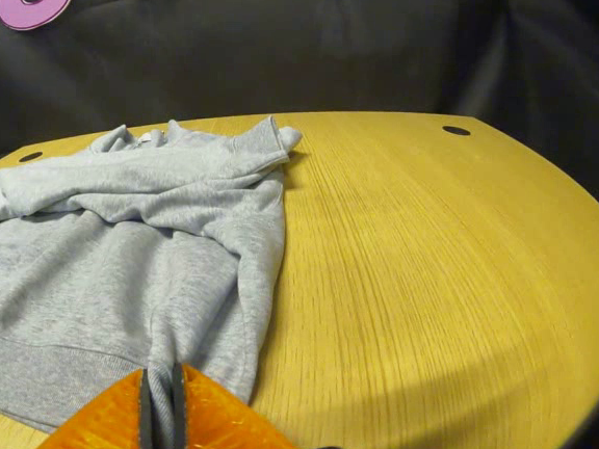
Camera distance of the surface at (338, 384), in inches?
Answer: 6.1 in.
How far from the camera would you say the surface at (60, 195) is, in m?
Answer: 0.269 m.
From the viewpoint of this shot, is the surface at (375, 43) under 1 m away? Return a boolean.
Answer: True
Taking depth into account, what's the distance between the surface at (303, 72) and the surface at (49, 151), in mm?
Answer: 592 mm.
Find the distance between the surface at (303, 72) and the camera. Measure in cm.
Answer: 64.0 cm.
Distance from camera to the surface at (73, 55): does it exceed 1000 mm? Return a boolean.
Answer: False
